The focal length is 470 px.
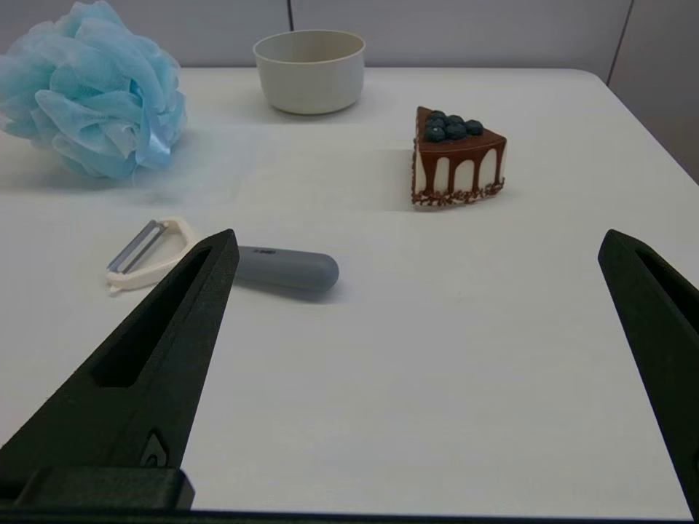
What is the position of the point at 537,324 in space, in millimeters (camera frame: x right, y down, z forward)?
(109, 36, 267)

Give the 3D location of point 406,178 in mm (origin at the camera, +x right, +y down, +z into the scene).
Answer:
(49, -71, 401)

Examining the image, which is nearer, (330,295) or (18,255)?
(330,295)

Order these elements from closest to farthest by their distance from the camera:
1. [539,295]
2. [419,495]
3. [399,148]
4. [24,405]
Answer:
1. [419,495]
2. [24,405]
3. [539,295]
4. [399,148]

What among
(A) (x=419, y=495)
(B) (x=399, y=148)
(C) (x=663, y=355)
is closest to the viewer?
(C) (x=663, y=355)

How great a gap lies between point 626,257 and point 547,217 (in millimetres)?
257

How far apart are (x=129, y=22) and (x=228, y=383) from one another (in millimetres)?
543

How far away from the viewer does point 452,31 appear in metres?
0.576

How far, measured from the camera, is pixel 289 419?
0.228m

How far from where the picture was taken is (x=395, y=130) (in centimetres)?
47.3

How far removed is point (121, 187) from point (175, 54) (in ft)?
0.963

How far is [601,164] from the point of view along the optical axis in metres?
0.408

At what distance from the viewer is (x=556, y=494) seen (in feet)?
0.629

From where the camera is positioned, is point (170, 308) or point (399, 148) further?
point (399, 148)

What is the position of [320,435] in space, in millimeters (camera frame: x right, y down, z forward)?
(-14, 81, 220)

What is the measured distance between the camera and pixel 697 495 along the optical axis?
0.080 metres

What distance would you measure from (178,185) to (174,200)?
0.97 inches

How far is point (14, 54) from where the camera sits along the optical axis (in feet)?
1.204

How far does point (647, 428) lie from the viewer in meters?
0.212

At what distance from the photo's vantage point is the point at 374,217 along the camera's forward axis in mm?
359

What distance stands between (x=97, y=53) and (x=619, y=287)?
0.391 meters

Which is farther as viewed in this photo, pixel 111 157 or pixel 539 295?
pixel 111 157

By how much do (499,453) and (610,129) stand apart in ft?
1.273
